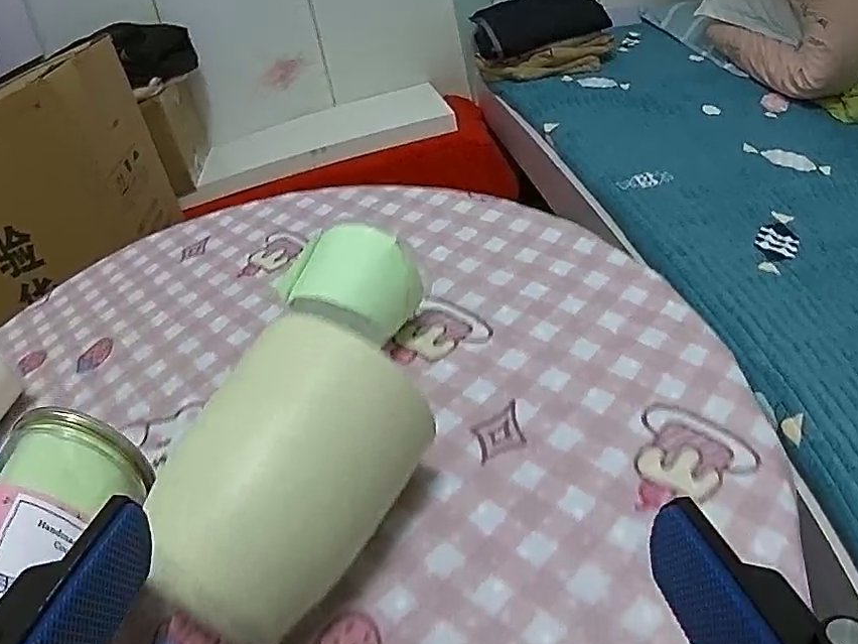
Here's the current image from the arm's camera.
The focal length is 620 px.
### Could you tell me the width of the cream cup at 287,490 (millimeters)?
Approximately 70 millimeters.

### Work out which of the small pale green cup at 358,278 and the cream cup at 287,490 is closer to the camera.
The cream cup.

